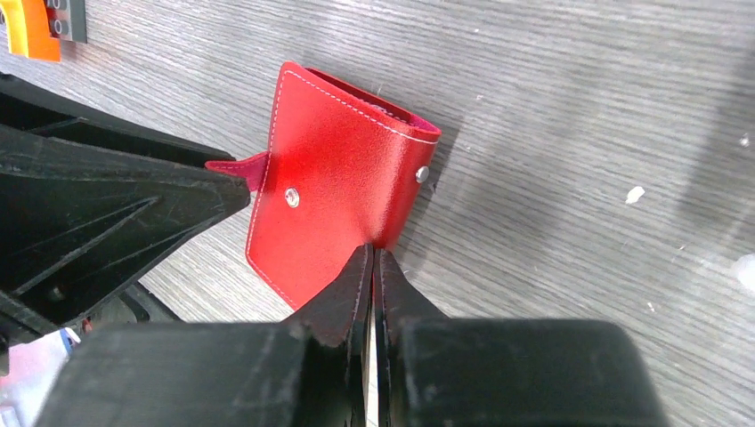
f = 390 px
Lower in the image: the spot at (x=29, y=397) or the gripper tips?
the spot at (x=29, y=397)

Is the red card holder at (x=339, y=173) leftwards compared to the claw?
yes

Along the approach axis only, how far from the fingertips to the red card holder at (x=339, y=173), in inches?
1.0

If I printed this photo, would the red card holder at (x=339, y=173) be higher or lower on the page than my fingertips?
higher

